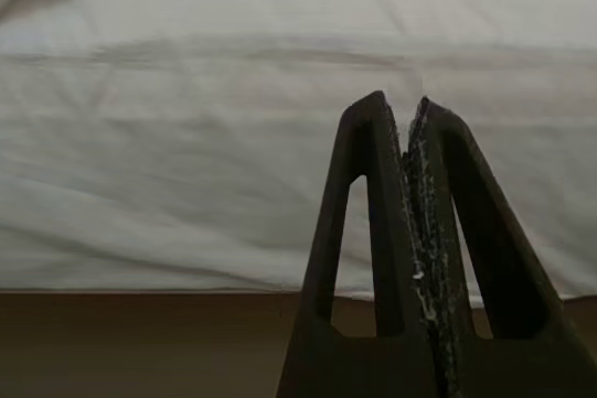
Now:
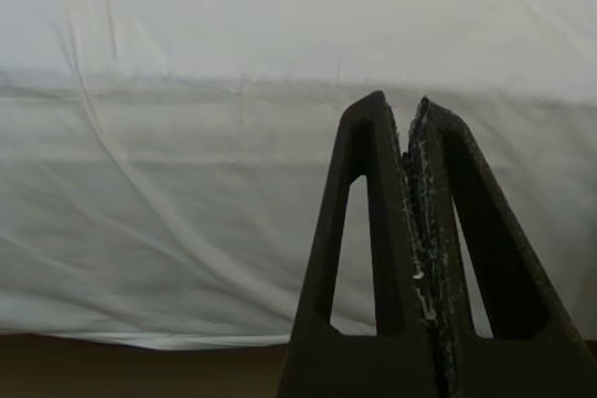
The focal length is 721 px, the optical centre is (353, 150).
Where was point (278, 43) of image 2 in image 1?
[590, 14]
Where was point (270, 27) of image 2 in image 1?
out of view
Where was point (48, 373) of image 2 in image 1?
[263, 338]
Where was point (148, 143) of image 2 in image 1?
[469, 107]
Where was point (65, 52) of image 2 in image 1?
[393, 21]
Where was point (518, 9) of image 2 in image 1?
out of view
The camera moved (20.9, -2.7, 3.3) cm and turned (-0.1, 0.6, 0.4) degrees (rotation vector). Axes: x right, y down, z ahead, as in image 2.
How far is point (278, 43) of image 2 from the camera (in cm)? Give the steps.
Match in image 1: (590, 14)
Lens distortion: small
Without the rotation = (590, 14) rotated by (0.1, -0.6, -0.4) degrees = (581, 12)
Parallax in x = 581 - 278 = 303 px
Pixels from centre = 581 - 353 = 228 px
Depth = (focal length * move right - pixels from centre * move ahead) / parallax = (721 * 20.9 - 228 * 3.3) / 303 = (15068.9 - 752.4) / 303 = 14316.5 / 303 = 47.2 cm
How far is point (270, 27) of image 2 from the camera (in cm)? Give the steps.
Match in image 1: out of view, so can't triangulate
Depth: about 48.0 cm
